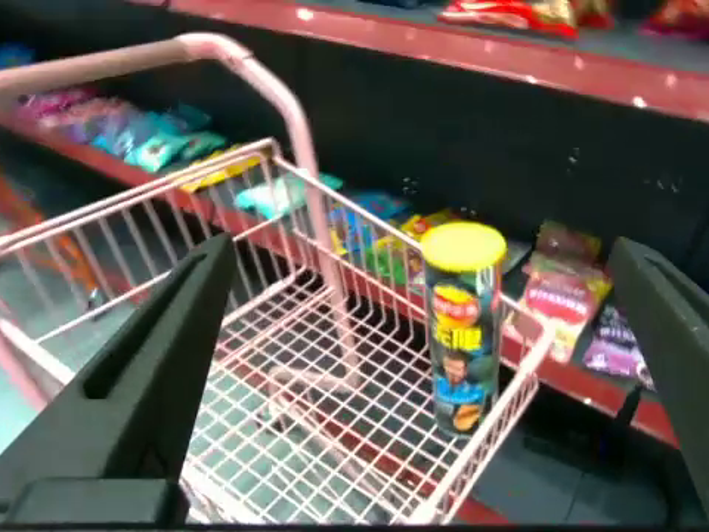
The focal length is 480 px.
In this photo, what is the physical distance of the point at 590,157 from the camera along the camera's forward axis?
79.3cm

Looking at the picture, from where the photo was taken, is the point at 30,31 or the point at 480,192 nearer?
the point at 480,192

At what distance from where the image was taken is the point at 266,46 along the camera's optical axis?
3.609ft

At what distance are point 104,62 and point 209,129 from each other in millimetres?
789

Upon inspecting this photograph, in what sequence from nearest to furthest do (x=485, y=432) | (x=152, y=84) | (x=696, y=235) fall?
(x=485, y=432) < (x=696, y=235) < (x=152, y=84)

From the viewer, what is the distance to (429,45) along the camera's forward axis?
585 mm

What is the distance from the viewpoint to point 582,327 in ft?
2.298

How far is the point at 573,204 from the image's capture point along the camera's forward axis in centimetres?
85.0

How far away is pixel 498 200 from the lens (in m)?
0.936

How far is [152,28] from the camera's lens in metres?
1.279

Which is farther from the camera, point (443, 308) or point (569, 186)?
point (569, 186)

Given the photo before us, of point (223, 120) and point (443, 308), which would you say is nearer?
point (443, 308)

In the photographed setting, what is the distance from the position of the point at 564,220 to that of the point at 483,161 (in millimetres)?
190

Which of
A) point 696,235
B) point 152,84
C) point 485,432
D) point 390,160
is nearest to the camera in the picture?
point 485,432

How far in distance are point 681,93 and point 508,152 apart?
17.24 inches

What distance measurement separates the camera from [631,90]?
46.5 centimetres

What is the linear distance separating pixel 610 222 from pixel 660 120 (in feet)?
0.630

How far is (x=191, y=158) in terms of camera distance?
1.182 meters

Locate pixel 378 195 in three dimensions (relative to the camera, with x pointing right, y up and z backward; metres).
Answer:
(0.056, 0.149, -1.031)

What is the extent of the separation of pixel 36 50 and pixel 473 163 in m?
1.556

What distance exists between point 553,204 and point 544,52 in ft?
1.376

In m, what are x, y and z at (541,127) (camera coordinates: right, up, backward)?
(0.328, 0.241, -0.818)

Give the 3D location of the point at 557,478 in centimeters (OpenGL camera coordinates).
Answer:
(39.9, -41.6, -90.2)
